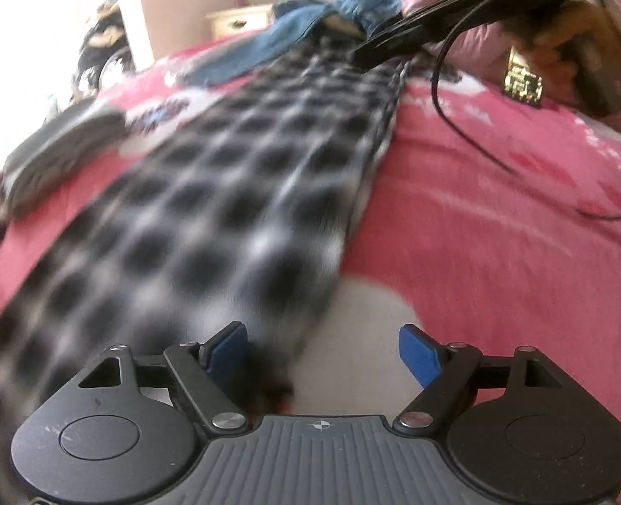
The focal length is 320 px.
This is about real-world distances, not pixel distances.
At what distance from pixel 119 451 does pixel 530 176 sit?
1.069 feet

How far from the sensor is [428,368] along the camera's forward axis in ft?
0.323

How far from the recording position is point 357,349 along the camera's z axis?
0.153 meters

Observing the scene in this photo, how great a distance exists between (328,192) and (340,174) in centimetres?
2.3

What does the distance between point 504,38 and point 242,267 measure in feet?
1.679

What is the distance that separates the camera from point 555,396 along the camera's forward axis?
0.056 metres

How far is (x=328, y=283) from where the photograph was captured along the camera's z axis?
177 millimetres

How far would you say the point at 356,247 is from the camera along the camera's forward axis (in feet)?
0.645

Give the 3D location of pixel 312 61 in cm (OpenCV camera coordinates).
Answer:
(0.0, -32.6, 47.6)

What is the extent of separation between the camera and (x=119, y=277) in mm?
193

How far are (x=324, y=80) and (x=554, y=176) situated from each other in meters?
0.318

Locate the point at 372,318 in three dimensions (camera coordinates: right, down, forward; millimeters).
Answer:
(32, 35, 164)

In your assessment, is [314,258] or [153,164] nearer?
[314,258]

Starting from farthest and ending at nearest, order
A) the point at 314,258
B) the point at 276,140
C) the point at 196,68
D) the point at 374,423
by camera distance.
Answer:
the point at 196,68, the point at 276,140, the point at 314,258, the point at 374,423

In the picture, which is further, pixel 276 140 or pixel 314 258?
pixel 276 140

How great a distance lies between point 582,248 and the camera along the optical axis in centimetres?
17.8

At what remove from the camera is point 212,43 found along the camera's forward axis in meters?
0.772
